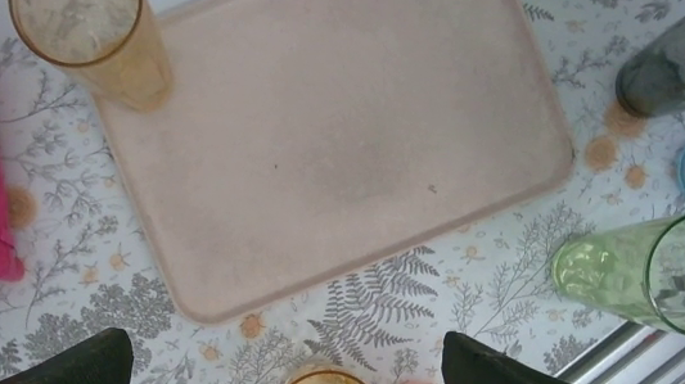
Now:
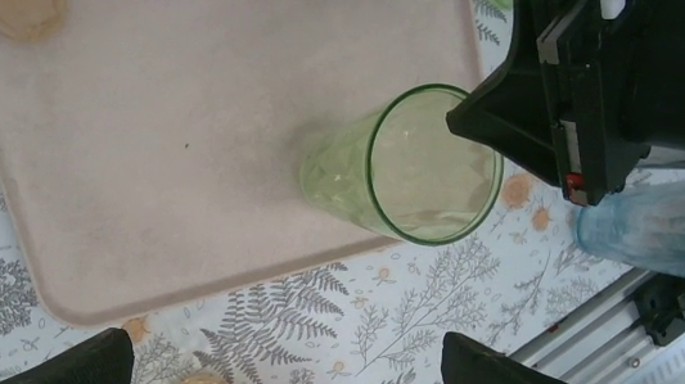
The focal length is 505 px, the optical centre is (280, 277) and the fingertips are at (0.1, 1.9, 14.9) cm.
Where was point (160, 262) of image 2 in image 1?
[266, 265]
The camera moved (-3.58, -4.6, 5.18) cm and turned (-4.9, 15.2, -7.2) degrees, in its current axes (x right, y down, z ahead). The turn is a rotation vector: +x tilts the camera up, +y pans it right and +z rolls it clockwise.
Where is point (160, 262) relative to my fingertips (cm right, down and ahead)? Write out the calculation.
Match in image 1: (266, 265)
Lens distortion: small
Without the rotation = (266, 265) rotated by (4.9, -15.2, 7.2) degrees = (132, 209)
Shift in y = 209 - 262 = -53 px
Pixels from centre = 209 - 277 = -68 px
Depth = (focal length · move down - pixels from centre · move ahead) / shift = (505 · (-4.6) - (-68) · 5.18) / (-53) = (-2323 - (-352.24)) / (-53) = -1970.76 / (-53) = 37.2 cm
Right of the camera = (x - centre x) · depth / focal length = (160 - 280) · 37.2 / 505 = -8.8 cm
Down from the camera = (y - centre y) · depth / focal length = (262 - 277) · 37.2 / 505 = -1.1 cm
From the fingertips = (right, down, depth) - fingertips = (-8.8, -1.1, 37.2) - (0.1, 1.9, 14.9) = (-8.9, -3.0, 22.3) cm
If I closed now, would that point be between the fingertips? no
